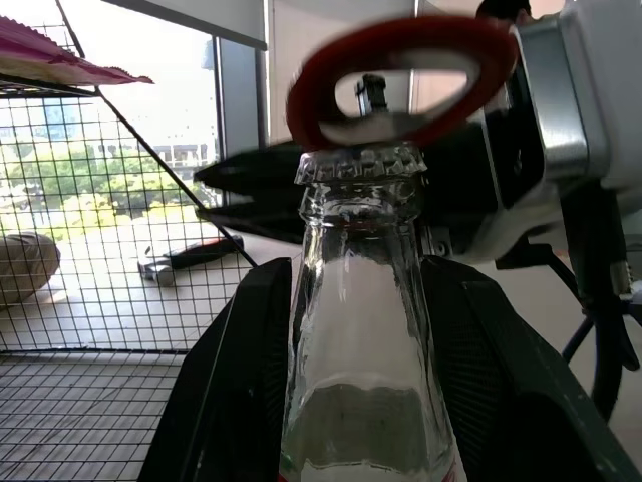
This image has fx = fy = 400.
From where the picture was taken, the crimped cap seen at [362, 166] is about 3.3 in away.
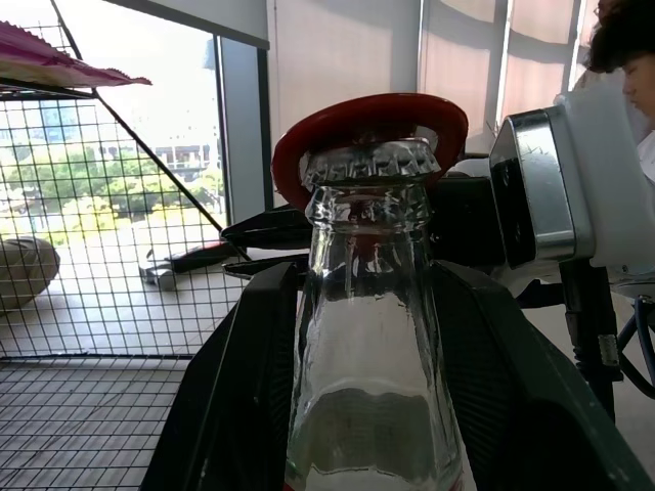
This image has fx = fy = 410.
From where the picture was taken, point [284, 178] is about 3.8 in away.
